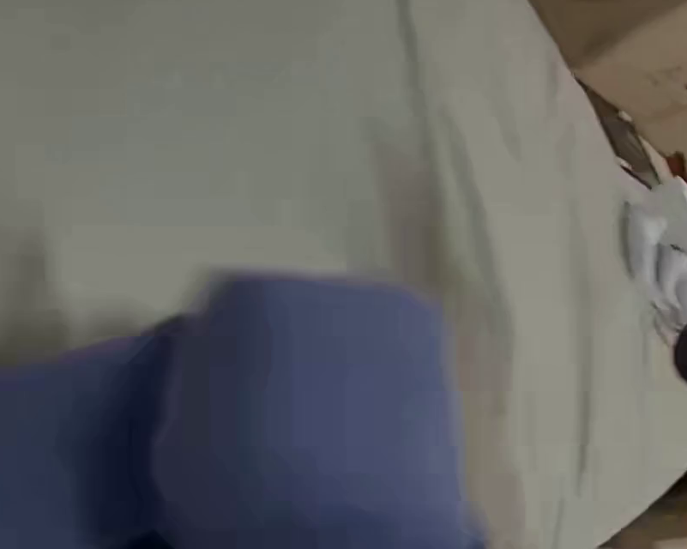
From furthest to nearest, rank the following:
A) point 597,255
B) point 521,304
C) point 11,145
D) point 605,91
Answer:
point 605,91 > point 597,255 > point 521,304 > point 11,145

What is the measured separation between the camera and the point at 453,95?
0.449 metres

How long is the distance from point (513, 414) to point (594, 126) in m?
0.583

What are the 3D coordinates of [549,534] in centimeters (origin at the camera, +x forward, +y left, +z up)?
(33.7, -17.3, -20.4)

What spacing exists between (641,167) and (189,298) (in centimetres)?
90.6

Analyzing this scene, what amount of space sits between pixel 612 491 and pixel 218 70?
0.506m

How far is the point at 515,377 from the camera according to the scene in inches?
13.96

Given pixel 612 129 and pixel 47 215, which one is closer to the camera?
pixel 47 215

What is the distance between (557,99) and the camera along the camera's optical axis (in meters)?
0.645

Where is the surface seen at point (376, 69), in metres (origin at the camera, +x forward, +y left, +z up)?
(0.389, -0.030, 0.172)

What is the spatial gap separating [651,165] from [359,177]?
87.3 cm

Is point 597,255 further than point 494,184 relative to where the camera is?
Yes

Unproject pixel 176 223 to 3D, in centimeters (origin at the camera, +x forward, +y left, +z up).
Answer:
(23.5, 8.3, 2.7)

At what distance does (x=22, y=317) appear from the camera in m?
0.175

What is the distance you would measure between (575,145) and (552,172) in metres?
0.137

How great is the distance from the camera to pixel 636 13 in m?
0.628

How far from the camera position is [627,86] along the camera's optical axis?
668 millimetres

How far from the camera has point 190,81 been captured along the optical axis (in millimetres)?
274

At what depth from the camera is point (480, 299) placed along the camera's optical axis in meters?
0.357

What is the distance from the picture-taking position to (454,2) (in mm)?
560

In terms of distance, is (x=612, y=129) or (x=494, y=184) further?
(x=612, y=129)

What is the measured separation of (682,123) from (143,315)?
0.987m

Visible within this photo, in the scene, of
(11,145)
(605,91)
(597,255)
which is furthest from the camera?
(605,91)
